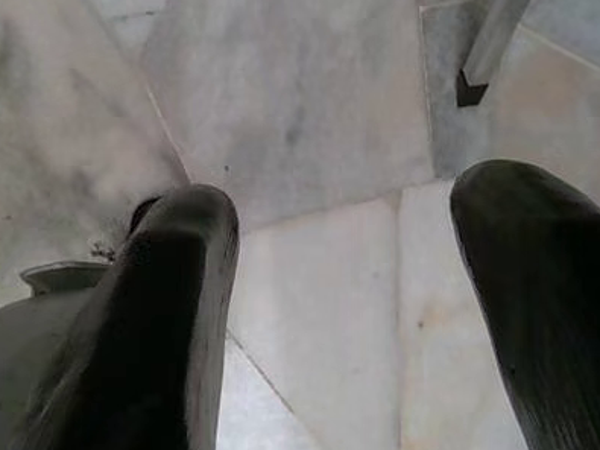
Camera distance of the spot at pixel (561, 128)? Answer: roughly 63.7 cm
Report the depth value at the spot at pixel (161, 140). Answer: roughly 60.2 cm
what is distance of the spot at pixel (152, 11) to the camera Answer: roughly 57.9 cm
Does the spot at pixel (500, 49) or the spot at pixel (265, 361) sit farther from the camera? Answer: the spot at pixel (265, 361)
